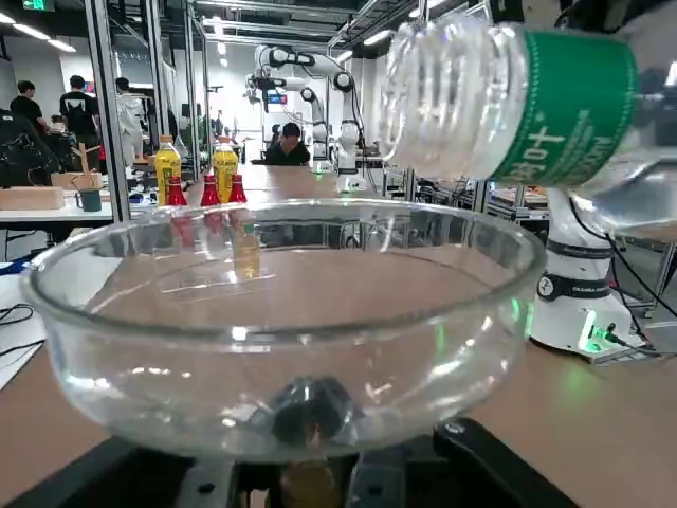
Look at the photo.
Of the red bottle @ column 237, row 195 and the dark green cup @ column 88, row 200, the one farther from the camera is the dark green cup.
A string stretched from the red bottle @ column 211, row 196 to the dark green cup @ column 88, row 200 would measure 1175 millimeters.
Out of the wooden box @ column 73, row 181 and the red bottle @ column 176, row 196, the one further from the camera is the wooden box.
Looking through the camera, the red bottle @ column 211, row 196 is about 1046 millimeters away.
